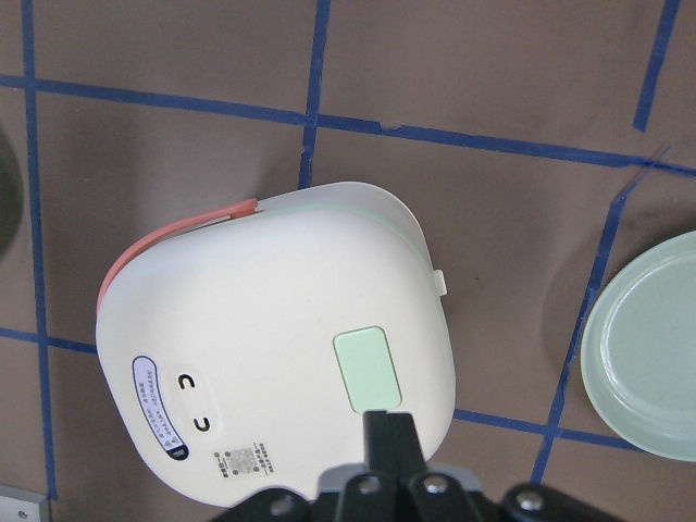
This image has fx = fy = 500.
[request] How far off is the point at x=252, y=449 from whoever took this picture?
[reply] Roughly 26.6 centimeters.
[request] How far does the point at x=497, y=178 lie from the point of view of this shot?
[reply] It's roughly 39.2 centimeters from the lens.
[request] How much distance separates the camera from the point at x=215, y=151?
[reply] It's roughly 41.3 centimeters from the lens.
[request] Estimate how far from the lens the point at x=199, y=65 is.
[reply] Maybe 39.5 centimeters.
